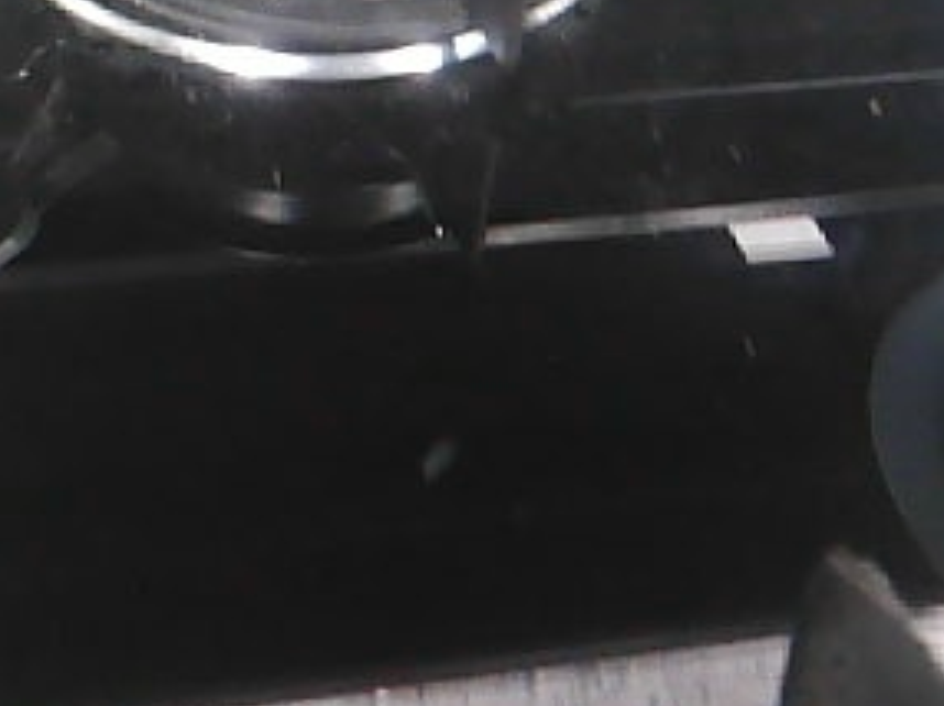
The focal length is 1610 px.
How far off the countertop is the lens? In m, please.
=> 0.271 metres
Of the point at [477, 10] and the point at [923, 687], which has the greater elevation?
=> the point at [923, 687]
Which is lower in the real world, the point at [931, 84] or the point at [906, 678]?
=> the point at [931, 84]
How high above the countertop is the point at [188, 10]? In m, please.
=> 0.015 metres
